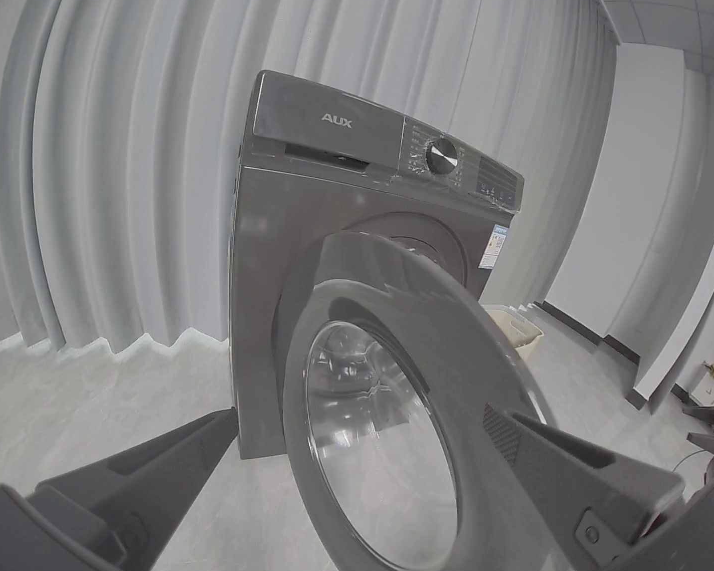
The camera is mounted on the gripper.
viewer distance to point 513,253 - 163 cm
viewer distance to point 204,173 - 68 cm
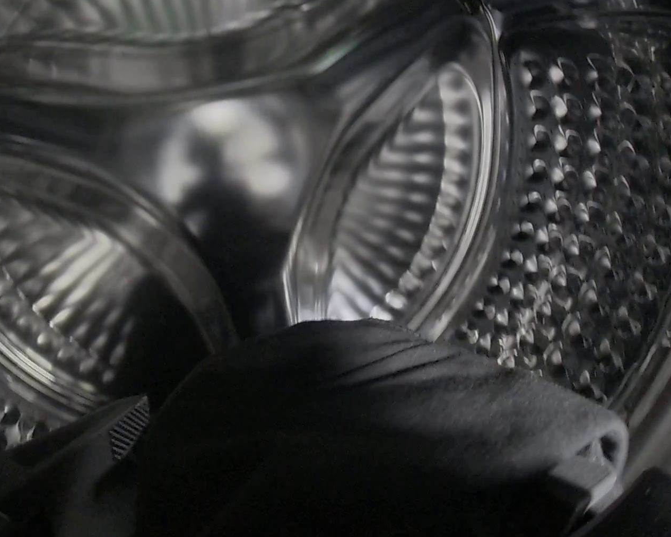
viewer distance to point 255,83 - 11 cm
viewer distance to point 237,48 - 11 cm
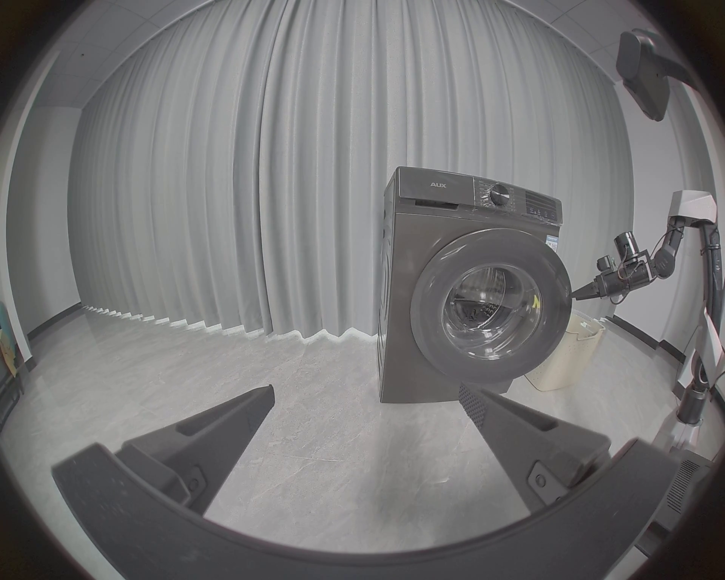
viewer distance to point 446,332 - 58 cm
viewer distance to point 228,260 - 106 cm
